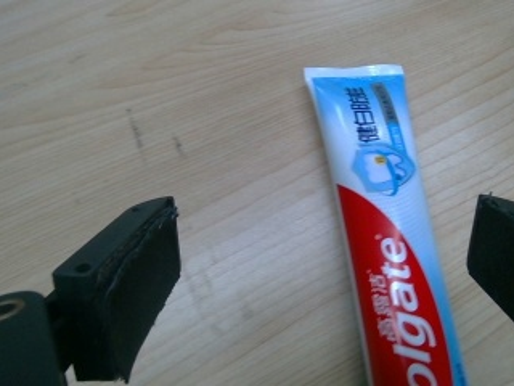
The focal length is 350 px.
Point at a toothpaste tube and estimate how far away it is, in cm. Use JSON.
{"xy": [412, 354], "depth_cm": 14.1}
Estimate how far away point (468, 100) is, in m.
0.202
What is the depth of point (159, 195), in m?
0.192
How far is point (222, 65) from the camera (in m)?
0.220
